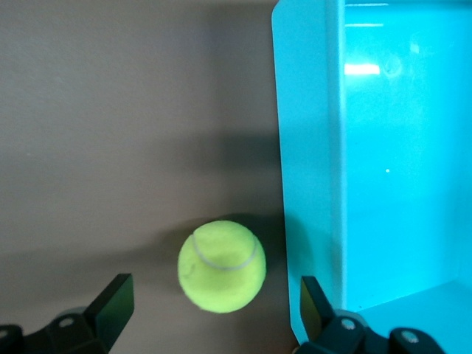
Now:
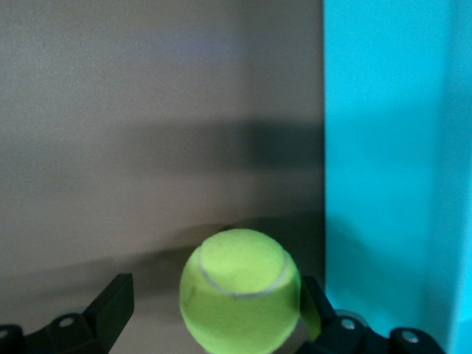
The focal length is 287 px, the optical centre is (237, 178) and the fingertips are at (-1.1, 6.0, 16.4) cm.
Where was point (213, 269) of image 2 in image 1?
[206, 251]
